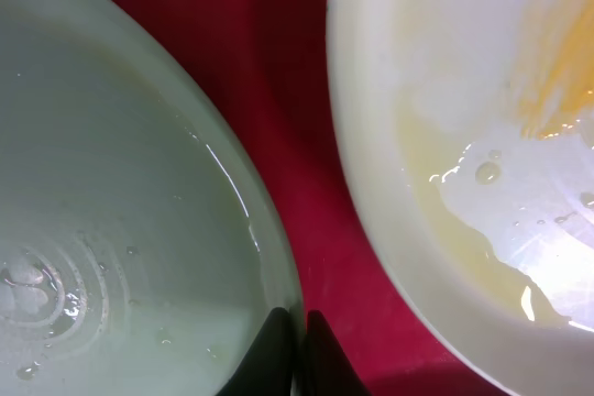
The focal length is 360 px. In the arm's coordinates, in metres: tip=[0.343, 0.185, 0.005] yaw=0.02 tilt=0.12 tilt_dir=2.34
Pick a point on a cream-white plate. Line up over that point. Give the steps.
Cream-white plate: pixel (464, 188)
Spot straight below the gripper: (299, 297)
Error right in the picture ≈ 0.042 m
Error up in the picture ≈ 0.036 m
Picture right, in the arm's axes = (cos(yaw), sin(yaw)) = (cos(0.02), sin(0.02)) = (1.000, 0.020)
Picture up, in the arm's axes = (-sin(yaw), cos(yaw)) = (-0.020, 1.000)
Move = error right · picture right + error up · picture up = 0.042 · (1.000, 0.020) + 0.036 · (-0.020, 1.000) = (0.041, 0.037) m
New position = tip + move = (0.343, 0.185) + (0.041, 0.037) = (0.384, 0.222) m
Distance to move = √(0.041² + 0.037²) = 0.055 m
Lined up already (within 0.02 m)? 0.055 ≥ 0.02, so no
